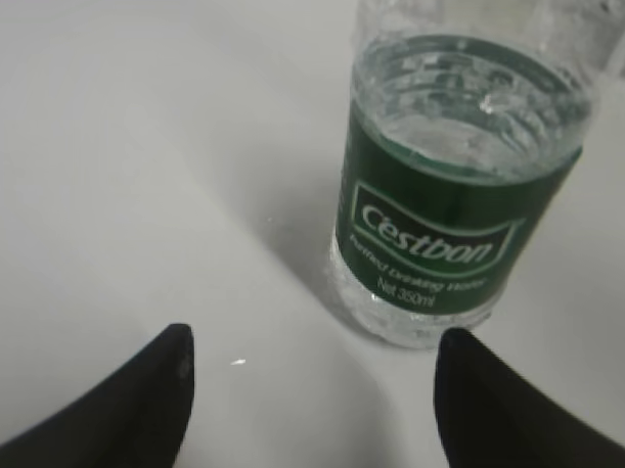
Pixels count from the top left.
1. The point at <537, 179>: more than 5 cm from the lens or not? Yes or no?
yes
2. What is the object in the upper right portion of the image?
A bottle of water
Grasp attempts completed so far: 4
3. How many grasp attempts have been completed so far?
A total of 4 grasp attempts have been completed so far.
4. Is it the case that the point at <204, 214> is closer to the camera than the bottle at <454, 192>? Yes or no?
no
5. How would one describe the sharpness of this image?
Somewhat soft and blurry
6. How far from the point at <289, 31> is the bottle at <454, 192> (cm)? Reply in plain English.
Roughly 23.5 cm.
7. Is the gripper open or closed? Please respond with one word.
Open
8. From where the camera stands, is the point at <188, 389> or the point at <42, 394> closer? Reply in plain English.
the point at <188, 389>
